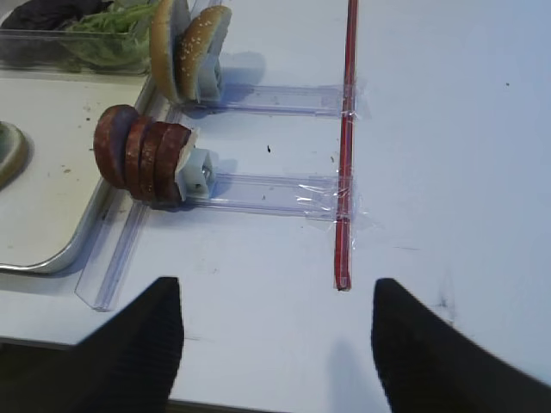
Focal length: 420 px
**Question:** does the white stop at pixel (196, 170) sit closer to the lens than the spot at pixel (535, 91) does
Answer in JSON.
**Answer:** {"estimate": true}

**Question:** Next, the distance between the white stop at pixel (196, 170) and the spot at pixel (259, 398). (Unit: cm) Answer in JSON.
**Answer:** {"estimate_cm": 16.1}

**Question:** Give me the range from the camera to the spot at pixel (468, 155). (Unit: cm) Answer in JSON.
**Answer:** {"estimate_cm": 36.4}

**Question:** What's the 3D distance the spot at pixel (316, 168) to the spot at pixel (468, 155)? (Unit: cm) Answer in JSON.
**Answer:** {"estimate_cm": 13.1}

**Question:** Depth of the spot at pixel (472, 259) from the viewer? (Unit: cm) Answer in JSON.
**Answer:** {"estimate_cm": 30.7}

